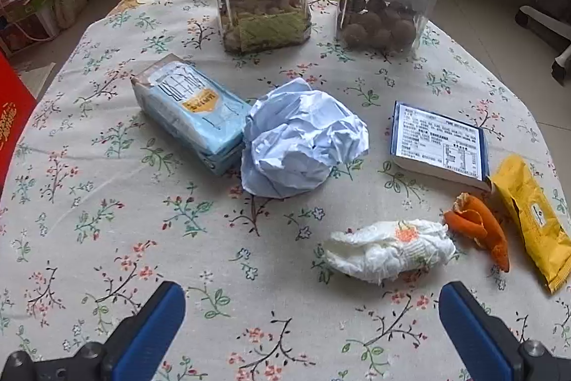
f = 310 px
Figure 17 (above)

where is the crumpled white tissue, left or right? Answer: right
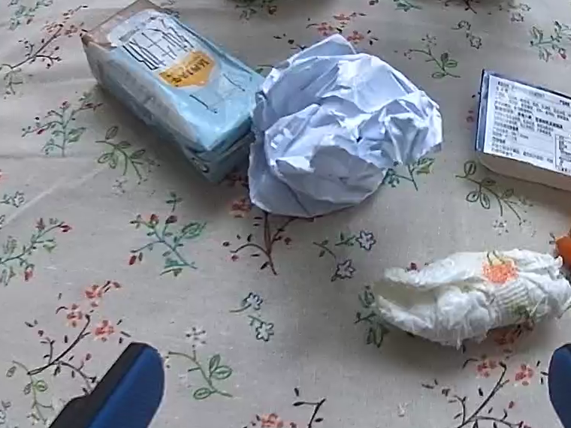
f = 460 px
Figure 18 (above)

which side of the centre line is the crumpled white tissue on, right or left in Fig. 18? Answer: right
